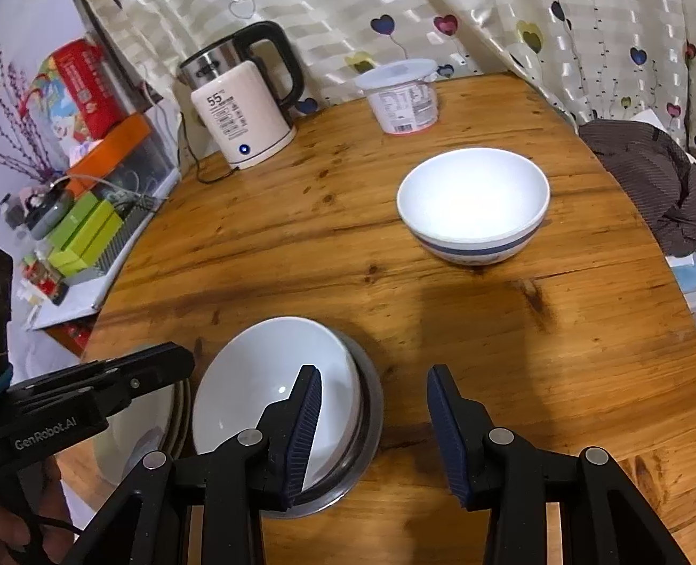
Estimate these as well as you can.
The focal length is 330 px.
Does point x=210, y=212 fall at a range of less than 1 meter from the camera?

Yep

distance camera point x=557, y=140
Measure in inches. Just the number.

12.3

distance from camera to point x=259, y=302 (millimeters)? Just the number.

316

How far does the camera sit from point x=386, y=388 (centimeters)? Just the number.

21.4

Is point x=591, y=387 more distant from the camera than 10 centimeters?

Yep

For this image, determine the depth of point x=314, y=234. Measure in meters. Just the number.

0.350

